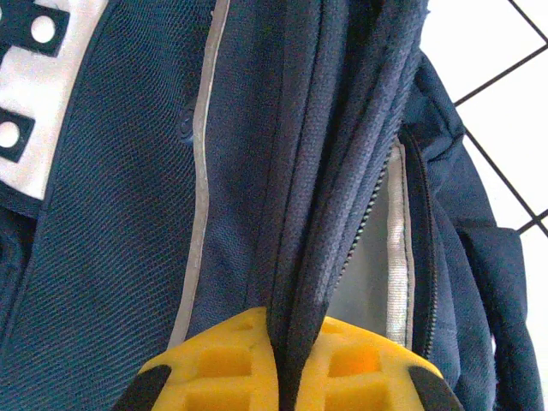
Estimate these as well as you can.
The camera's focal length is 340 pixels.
Tell me the distance from the viewpoint to the spot at column 38, row 198. Give it in inches. Number only. Answer: 6.6
Is the distance from the camera to the spot at column 263, row 60 greater than the distance to the spot at column 132, row 110? Answer: No.
Estimate how far the spot at column 132, row 110 lies from the spot at column 123, row 169 in the physical scene. Give it in inches. Number only. Answer: 1.1
Could you figure out which of the spot at column 398, row 83 and the spot at column 123, row 169 is farther away? Answer: spot at column 123, row 169
I'd like the distance from the camera to the spot at column 338, row 356. Give it in inches. Number only. Answer: 2.8
What is the distance between the camera and the spot at column 170, row 125 (inches)? Number only. Answer: 6.3
How far from the spot at column 38, row 198 is the spot at column 170, row 125 (inches)? Number only. Answer: 3.1
